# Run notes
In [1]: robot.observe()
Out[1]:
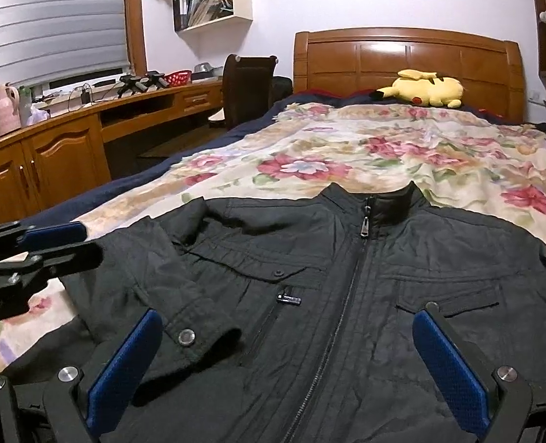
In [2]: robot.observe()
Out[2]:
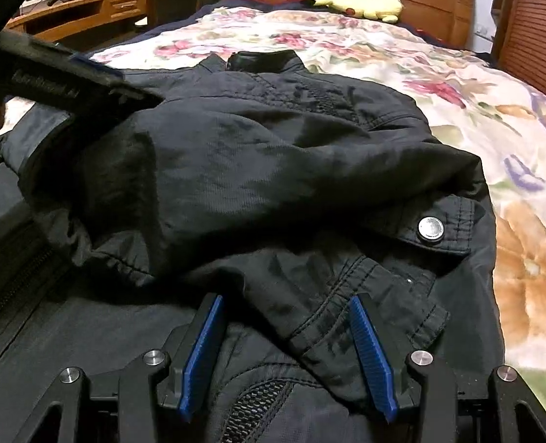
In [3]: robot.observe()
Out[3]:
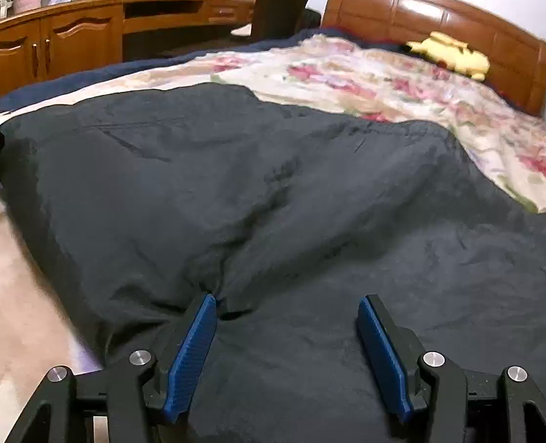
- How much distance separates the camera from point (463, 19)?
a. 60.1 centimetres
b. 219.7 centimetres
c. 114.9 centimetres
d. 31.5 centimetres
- c
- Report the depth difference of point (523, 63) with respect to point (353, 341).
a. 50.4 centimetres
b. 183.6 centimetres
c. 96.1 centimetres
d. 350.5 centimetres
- c
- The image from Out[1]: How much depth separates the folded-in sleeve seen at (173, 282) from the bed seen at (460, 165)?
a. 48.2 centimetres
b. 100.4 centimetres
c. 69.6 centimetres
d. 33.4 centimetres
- d
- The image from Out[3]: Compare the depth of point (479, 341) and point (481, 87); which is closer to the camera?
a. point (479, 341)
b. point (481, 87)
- a
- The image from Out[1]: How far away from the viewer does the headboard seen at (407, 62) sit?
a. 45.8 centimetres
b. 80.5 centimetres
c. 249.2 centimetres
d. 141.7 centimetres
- d
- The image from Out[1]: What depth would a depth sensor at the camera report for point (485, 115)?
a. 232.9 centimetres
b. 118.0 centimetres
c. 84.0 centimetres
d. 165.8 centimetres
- b
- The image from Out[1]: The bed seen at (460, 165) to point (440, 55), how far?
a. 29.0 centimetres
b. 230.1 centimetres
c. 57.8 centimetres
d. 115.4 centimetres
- d
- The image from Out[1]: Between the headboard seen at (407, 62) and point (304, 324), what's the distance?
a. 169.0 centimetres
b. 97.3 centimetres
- a
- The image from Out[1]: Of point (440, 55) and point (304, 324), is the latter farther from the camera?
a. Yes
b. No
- b
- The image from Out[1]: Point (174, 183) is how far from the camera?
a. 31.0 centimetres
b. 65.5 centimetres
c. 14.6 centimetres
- b
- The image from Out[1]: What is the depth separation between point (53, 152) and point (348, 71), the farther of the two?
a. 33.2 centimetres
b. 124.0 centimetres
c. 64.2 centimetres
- c
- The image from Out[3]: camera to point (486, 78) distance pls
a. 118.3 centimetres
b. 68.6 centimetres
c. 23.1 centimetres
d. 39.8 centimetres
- a
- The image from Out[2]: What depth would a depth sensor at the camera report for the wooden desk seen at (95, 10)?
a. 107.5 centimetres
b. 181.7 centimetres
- a
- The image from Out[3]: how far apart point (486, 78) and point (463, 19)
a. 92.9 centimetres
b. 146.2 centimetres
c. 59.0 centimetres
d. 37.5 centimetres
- d
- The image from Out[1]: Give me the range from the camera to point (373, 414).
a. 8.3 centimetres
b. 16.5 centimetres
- b
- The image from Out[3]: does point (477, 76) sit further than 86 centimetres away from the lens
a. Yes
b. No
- a
